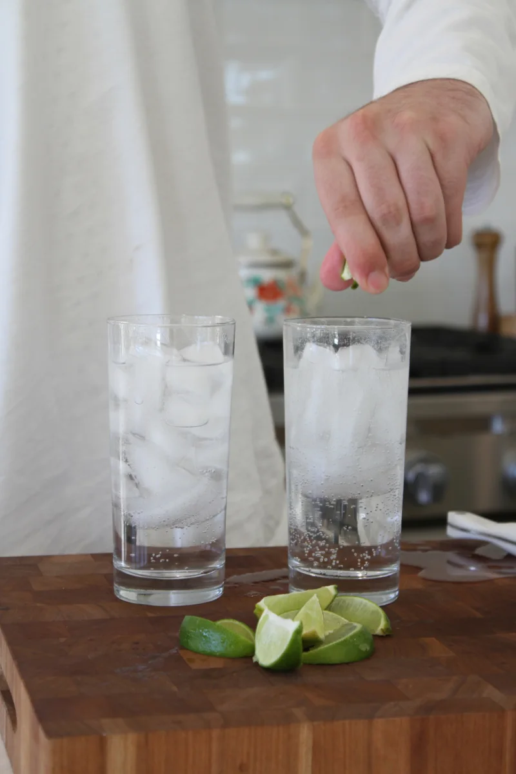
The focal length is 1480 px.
[request] Find the depth of the clear glass tumbler at pixel (169, 454).
A. 51.0 cm
B. 83.8 cm
[reply] B. 83.8 cm
[request] depth of the ceramic kettle
A. 304.8 cm
B. 191.9 cm
[reply] B. 191.9 cm
[request] please estimate depth for the lime wedge at pixel (295, 600)
A. 81.1 cm
B. 130.5 cm
[reply] A. 81.1 cm
